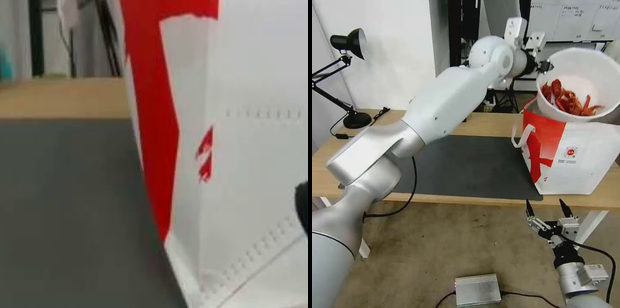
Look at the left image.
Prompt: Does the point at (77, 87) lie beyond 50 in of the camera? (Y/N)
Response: N.

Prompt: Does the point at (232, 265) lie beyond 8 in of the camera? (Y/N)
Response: Y.

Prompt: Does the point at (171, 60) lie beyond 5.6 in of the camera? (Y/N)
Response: Y.

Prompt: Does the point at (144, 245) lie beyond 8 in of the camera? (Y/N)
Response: Y.

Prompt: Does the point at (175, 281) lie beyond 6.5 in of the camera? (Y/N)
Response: Y.

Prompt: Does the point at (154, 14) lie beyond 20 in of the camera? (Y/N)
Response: N.

